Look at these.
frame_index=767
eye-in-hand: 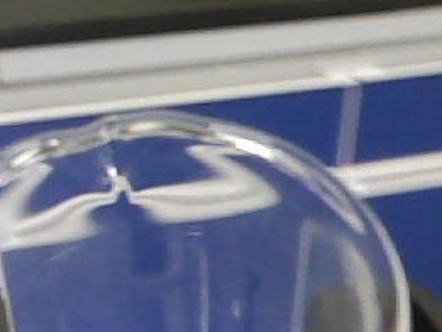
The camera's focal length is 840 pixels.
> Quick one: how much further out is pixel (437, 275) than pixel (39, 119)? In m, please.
0.283 m
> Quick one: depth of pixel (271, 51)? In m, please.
0.796 m
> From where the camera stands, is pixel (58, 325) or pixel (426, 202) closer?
pixel (58, 325)
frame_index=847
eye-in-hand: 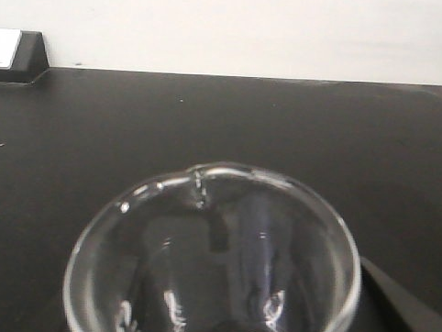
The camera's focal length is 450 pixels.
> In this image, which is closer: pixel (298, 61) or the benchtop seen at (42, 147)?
the benchtop seen at (42, 147)
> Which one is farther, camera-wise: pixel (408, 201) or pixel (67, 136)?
pixel (67, 136)
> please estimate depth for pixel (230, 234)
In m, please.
0.121 m
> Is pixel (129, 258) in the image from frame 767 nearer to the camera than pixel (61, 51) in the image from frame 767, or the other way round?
pixel (129, 258) in the image from frame 767
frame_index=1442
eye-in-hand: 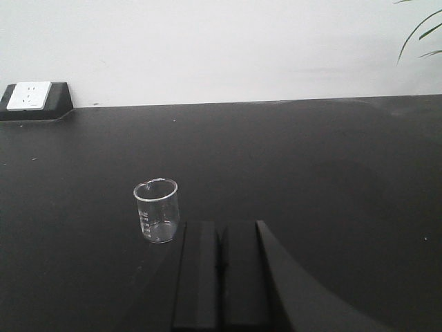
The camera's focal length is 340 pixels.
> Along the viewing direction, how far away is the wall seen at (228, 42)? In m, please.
0.803 m
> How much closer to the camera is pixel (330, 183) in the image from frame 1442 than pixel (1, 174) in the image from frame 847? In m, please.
0.086 m
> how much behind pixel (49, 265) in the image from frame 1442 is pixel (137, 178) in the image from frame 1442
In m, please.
0.170 m
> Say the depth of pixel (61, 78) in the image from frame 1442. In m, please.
0.853 m
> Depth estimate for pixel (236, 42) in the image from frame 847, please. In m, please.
0.829 m
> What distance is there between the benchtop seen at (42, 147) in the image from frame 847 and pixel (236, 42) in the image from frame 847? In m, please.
0.394 m
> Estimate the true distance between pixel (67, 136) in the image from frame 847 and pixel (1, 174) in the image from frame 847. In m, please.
0.112 m
